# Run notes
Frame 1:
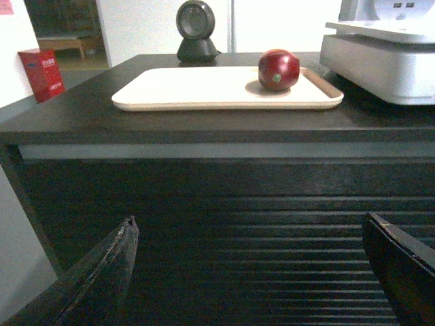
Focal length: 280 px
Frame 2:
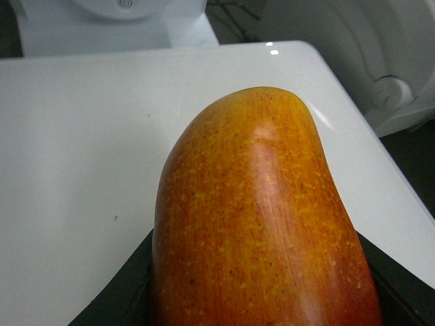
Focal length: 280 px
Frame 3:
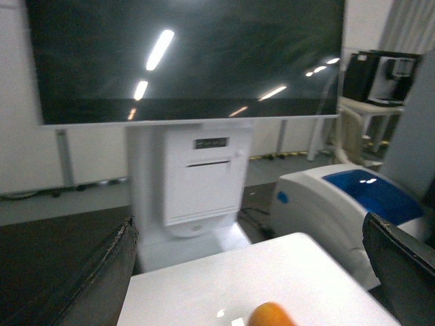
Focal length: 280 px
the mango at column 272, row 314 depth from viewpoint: 29.3 centimeters.
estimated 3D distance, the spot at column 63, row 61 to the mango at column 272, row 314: 33.5 centimeters.
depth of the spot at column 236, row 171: 45.8 centimeters.
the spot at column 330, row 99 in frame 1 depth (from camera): 34.5 centimeters.
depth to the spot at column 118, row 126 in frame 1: 31.7 centimeters.
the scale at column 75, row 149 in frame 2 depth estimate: 16.8 centimeters.
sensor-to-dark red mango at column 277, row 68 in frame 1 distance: 38.1 centimeters.
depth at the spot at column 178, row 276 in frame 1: 39.9 centimeters.
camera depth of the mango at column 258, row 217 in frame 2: 6.0 centimeters.
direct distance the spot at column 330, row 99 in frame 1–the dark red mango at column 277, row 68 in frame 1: 8.7 centimeters.
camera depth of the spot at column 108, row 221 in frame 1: 35.5 centimeters.
